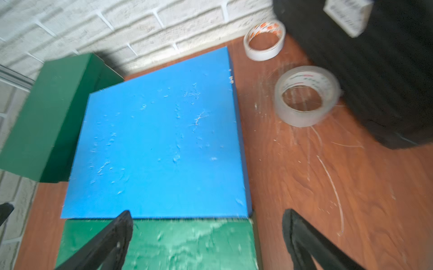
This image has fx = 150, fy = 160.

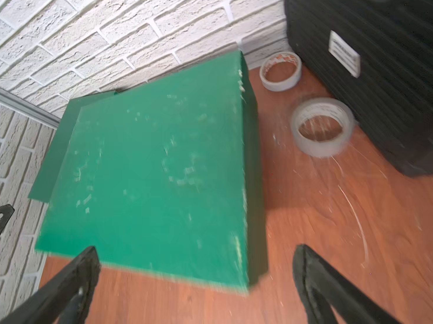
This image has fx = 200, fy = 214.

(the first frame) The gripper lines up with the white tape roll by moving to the right.
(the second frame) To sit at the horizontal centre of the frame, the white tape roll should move left.
